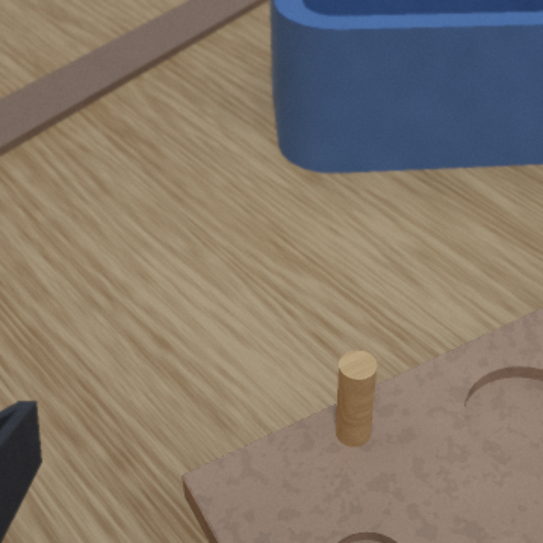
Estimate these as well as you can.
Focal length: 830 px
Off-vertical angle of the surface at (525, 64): 0 degrees
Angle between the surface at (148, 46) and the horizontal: 0 degrees
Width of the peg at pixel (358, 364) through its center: 8 millimeters
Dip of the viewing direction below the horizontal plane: 42 degrees
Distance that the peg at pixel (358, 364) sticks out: 24 millimeters
